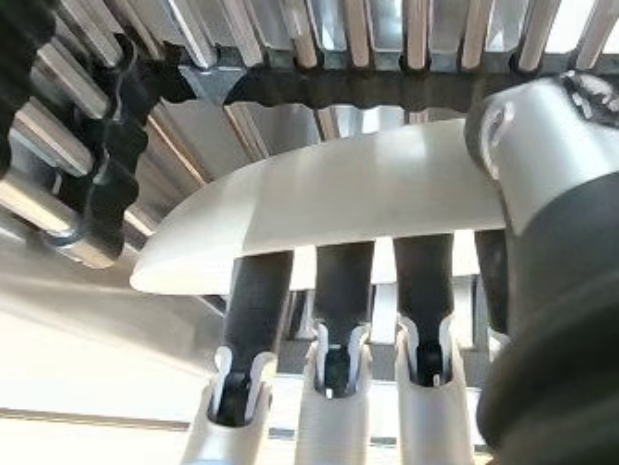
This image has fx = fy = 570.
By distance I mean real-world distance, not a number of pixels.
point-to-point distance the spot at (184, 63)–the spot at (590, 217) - 13.6 cm
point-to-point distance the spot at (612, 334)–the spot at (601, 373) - 0.4 cm
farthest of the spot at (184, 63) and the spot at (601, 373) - the spot at (184, 63)
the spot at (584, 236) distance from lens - 7.2 cm
